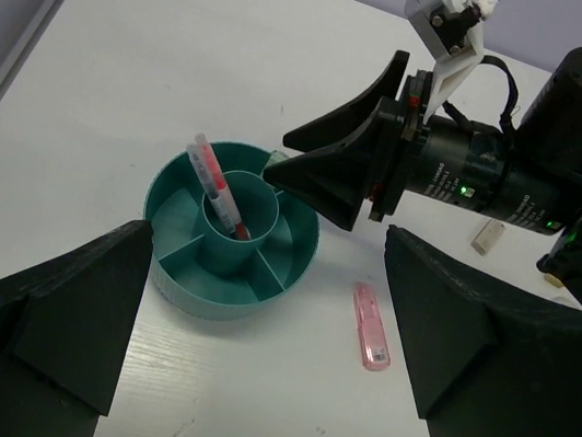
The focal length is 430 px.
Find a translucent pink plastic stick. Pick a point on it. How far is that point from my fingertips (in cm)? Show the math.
Where the fingertips would meet: pixel (265, 233), depth ~ 14.9 cm
Translucent pink plastic stick: pixel (372, 335), depth ~ 43.5 cm
Forward = object depth - fingertip depth = 43.5 - 14.9 = 28.6 cm
Right of the fingertips ~ 9.6 cm
Down from the fingertips ~ 13.5 cm
Distance = sqrt(forward**2 + right**2 + down**2) = sqrt(28.6**2 + 9.6**2 + 13.5**2) = 33.1 cm
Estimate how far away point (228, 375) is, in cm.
39.0
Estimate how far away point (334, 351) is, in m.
0.426
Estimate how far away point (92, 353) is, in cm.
10.5
